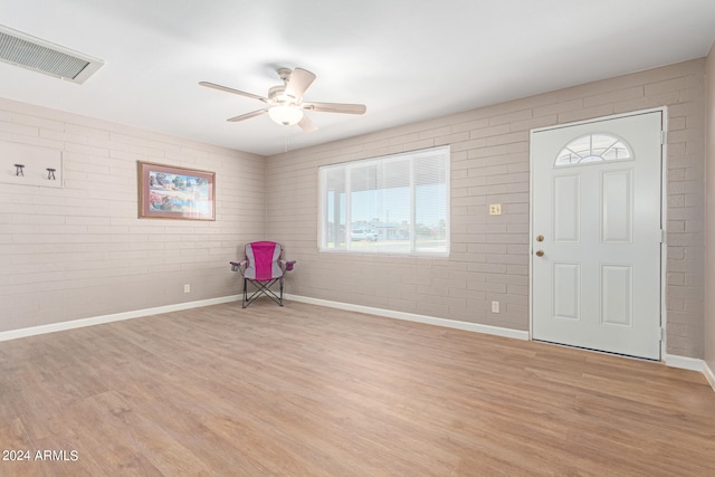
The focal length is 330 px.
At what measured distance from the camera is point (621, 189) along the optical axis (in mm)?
2998

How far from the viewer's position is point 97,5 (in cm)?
209

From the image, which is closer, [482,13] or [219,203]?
[482,13]

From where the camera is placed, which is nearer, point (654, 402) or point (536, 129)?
point (654, 402)

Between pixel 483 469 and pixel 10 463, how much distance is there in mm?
2283

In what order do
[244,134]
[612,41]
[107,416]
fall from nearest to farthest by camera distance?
[107,416], [612,41], [244,134]

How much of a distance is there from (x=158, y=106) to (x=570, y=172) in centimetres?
441

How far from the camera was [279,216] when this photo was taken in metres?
5.96

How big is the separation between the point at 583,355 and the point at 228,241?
5015 mm

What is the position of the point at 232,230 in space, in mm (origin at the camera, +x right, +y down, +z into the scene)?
(-2101, -132, 5641)

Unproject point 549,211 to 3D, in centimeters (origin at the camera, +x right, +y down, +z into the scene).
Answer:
(193, -27, 337)

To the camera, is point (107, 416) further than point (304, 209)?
No

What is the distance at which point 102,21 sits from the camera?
7.38 ft

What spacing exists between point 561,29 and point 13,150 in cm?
526

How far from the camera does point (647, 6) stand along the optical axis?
2090 mm

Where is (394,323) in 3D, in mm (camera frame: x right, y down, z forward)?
(473, 1072, 4223)

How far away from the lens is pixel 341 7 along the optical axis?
6.95ft

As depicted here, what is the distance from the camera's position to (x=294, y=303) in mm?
5469

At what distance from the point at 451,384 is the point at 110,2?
3407 millimetres

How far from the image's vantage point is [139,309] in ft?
14.9

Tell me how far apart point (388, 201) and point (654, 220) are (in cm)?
278

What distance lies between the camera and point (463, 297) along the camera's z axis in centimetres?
391

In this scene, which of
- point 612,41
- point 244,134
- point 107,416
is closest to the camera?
point 107,416
